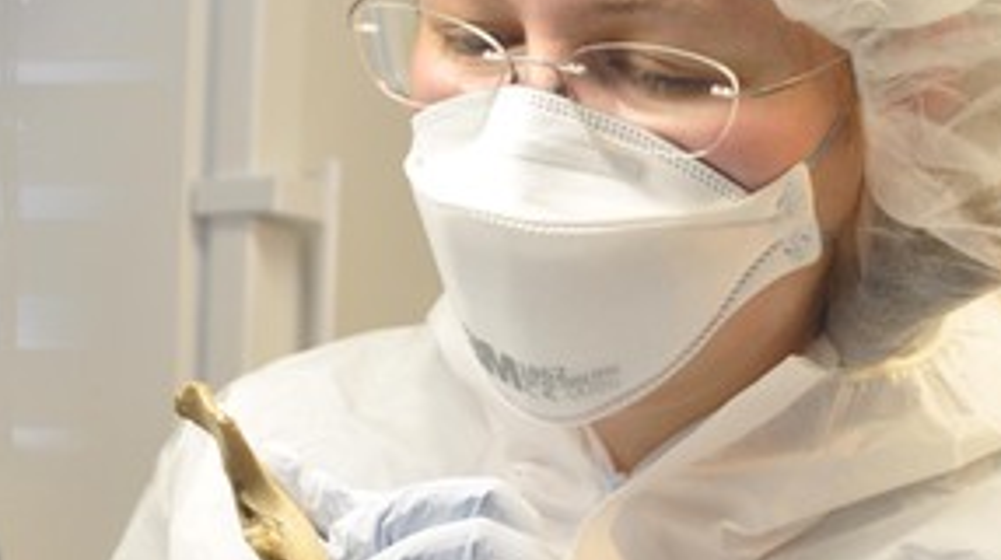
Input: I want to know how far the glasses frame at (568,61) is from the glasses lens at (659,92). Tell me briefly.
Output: Around 0.028 meters.
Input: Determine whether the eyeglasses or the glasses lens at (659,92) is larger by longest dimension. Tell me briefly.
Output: bigger is the eyeglasses
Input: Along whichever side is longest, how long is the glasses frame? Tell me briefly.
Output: About 0.147 meters.
